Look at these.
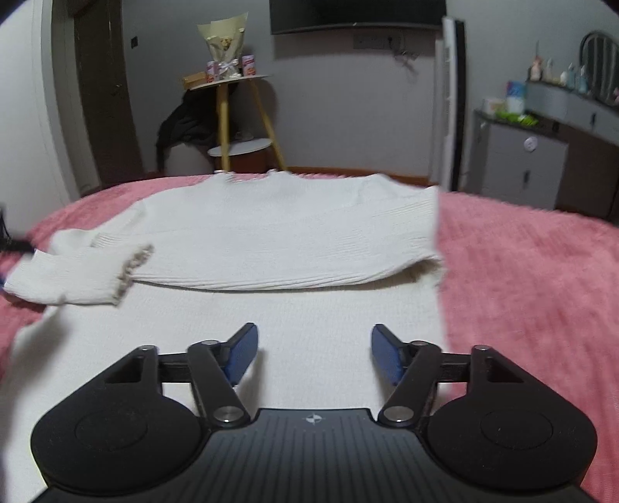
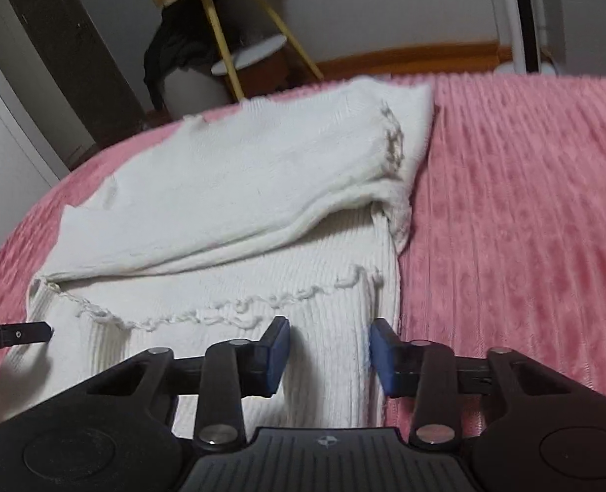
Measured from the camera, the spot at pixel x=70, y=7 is 1771 millimetres away.
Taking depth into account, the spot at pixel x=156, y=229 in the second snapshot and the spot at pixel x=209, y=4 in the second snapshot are 1441 millimetres apart.
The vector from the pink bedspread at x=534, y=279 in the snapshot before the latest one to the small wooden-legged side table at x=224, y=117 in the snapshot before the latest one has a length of 1546 millimetres.
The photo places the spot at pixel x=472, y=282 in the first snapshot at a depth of 202 millimetres.
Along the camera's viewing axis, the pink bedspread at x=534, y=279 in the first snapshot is 196 millimetres out.
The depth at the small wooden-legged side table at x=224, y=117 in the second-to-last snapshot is 1347 millimetres.
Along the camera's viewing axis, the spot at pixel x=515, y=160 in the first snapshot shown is 937 millimetres out.
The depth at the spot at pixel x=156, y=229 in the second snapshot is 287 millimetres.
